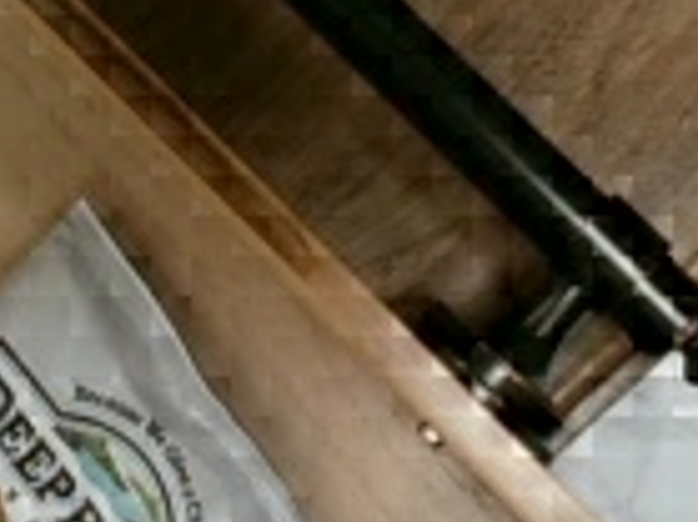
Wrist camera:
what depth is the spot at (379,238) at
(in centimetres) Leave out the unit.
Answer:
45.1
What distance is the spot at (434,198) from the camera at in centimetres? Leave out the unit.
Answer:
45.1
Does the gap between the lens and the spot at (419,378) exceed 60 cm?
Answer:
Nope.
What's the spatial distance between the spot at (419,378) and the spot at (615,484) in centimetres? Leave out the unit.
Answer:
12.7
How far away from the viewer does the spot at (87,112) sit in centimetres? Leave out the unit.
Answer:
44.4
